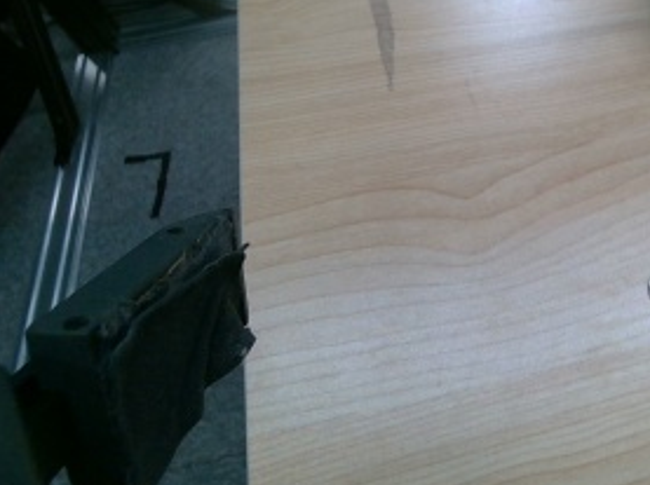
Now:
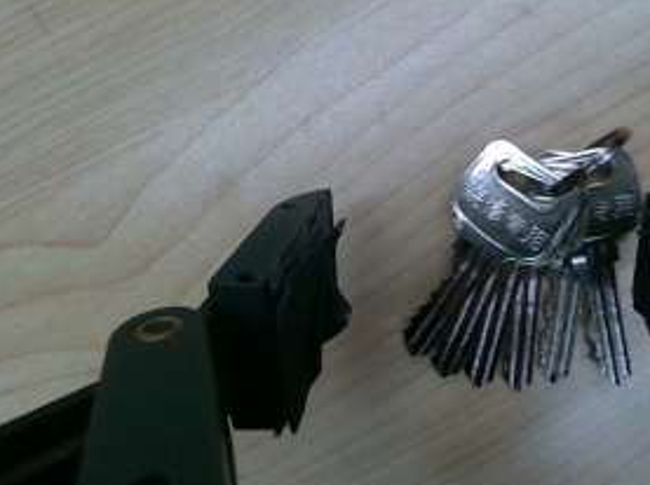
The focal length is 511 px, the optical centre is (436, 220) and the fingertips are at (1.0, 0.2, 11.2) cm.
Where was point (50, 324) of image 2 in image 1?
[425, 231]
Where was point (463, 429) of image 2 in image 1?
out of view
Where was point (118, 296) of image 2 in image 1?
[471, 227]
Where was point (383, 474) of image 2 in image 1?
[624, 375]
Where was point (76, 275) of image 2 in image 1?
[449, 210]
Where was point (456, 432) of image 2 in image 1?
out of view
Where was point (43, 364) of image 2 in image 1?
[409, 253]
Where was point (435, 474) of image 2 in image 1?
out of view
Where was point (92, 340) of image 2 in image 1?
[445, 246]
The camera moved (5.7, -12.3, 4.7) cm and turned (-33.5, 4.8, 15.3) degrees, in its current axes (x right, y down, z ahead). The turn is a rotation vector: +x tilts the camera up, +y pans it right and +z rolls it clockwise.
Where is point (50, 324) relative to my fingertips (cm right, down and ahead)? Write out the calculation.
In image 1: (425, 231)
Lens distortion: small
With the camera's turn undone = (425, 231) rotated by (33.5, -4.8, -15.3) degrees = (333, -89)
Parallax in y = -89 - 324 = -413 px
Pixels from centre = -89 - 220 = -309 px
Depth = (focal length * move down - pixels from centre * move ahead) / parallax = (511 * (-12.3) - (-309) * 4.7) / (-413) = (-6285.3 - (-1452.3)) / (-413) = -4833 / (-413) = 11.7 cm
Right of the camera ≈ -9.0 cm
Down from the camera ≈ 2.4 cm
Offset = (right, down, depth) - fingertips = (-9.0, 2.4, 11.7) - (1.0, 0.2, 11.2) = (-10.0, 2.2, 0.5) cm
Is that point where the fingertips would close? no
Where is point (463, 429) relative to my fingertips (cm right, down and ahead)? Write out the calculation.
In image 1: out of view, so can't triangulate
Depth ≈ 11.7 cm
Right of the camera = (x - centre x) * depth / focal length = (463 - 436) * 11.7 / 511 = 0.6 cm
Down from the camera = (y - centre y) * depth / focal length = (429 - 220) * 11.7 / 511 = 4.8 cm
Offset = (right, down, depth) - fingertips = (0.6, 4.8, 11.7) - (1.0, 0.2, 11.2) = (-0.4, 4.6, 0.5) cm
Is that point where the fingertips would close? no
